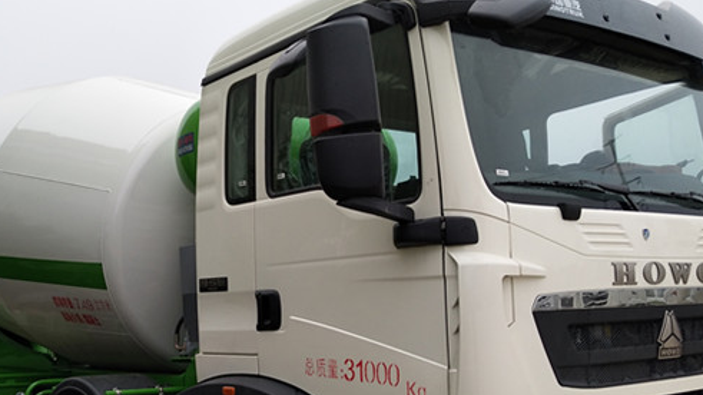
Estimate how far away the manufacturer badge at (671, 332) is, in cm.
348.3
